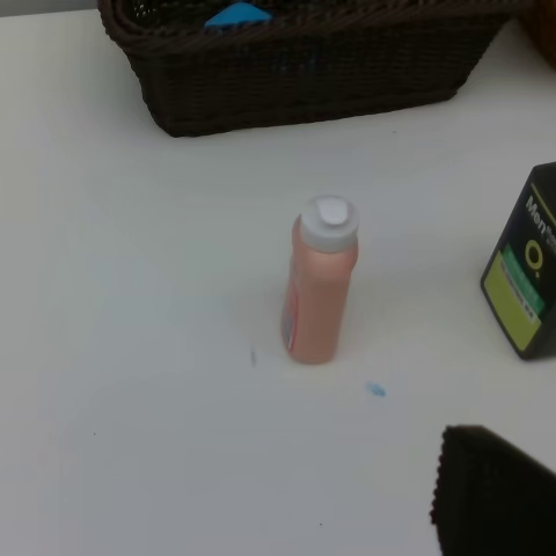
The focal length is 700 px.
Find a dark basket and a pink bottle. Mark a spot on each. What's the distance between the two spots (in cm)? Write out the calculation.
Dark basket: at (328, 58), depth ≈ 51.2 cm
Pink bottle: at (326, 231), depth ≈ 34.1 cm
Gap across the image ≈ 14.2 cm
Depth gap = 51.2 - 34.1 = 17.1 cm
Distance = √(gap across the image² + depth gap²) = √(14.2² + 17.1²) = 22.2 cm
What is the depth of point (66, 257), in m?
0.49
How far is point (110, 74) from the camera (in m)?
0.62
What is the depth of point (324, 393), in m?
0.41
